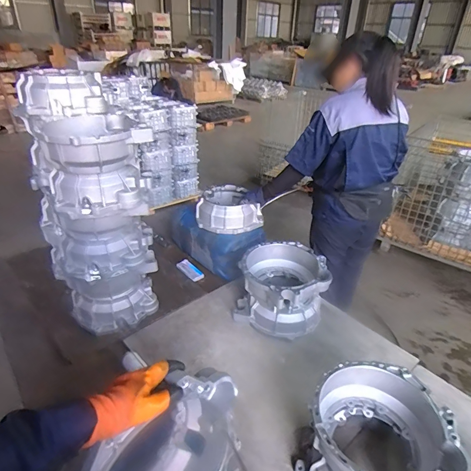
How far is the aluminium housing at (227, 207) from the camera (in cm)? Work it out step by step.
Edge pixels: (195, 208), (261, 208)
Real span ≈ 32.5 cm
Span in the image = 261 - 195 = 66 px
Focal length ≈ 340 px
Distance = focal length · real span / span in the image = 340 · 32.5 / 66 = 167.4 cm
